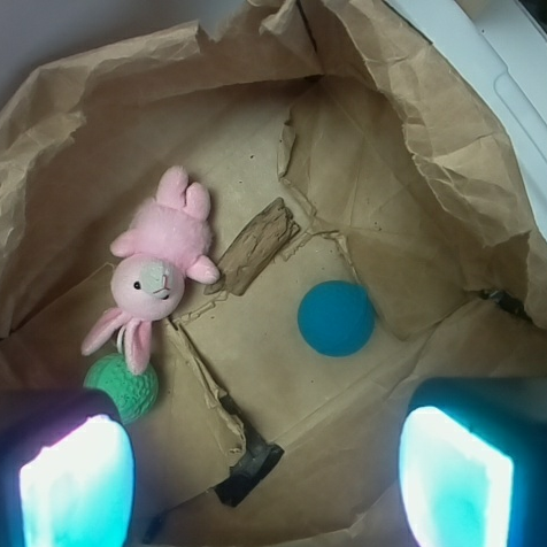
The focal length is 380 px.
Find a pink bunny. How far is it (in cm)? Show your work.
Location: (163, 246)
Edges: (101, 345), (210, 201)
Apparent span = √((210 - 101)² + (345 - 201)²) = 181 px
Actual span ≈ 9.7 cm
Distance from the camera = focal length × actual span / apparent span = 380 × 9.7 / 181 = 20.4 cm
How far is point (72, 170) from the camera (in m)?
0.191
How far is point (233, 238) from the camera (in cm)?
22.1
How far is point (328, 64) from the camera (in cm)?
14.8
